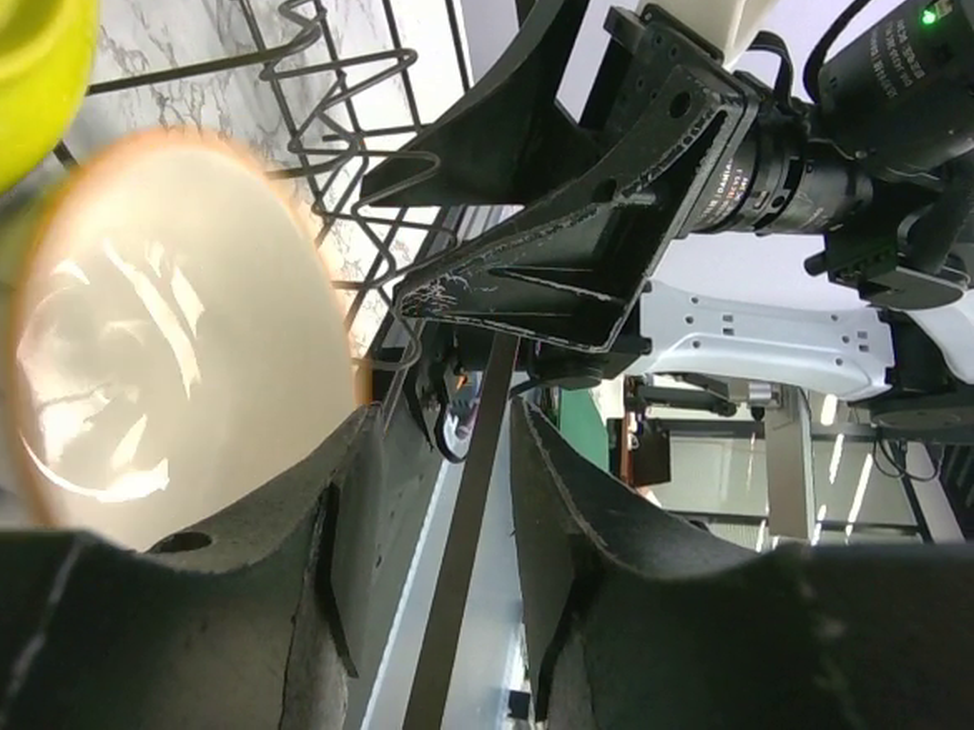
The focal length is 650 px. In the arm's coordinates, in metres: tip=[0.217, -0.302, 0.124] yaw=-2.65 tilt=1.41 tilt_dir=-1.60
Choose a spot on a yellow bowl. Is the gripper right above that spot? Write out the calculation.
Yellow bowl: at (4, 2)
Going straight down, the gripper lands at: (56, 419)
Gap right in the image ≈ -0.082 m
Gap up in the image ≈ 0.057 m
Image right, in the arm's axes = (cos(yaw), sin(yaw)) = (cos(-2.65), sin(-2.65)) = (-0.882, -0.472)
Image up, in the arm's axes = (-sin(yaw), cos(yaw)) = (0.472, -0.882)
Move = gap right * image right + gap up * image up = -0.082 * (-0.882, -0.472) + 0.057 * (0.472, -0.882) = (0.099, -0.012) m
New position = tip + move = (0.217, -0.302) + (0.099, -0.012) = (0.316, -0.314) m
Distance to move = sqrt(0.099^2 + (-0.012)^2) = 0.100 m
Lined up (within 0.02 m)? 0.100 >= 0.02, so no
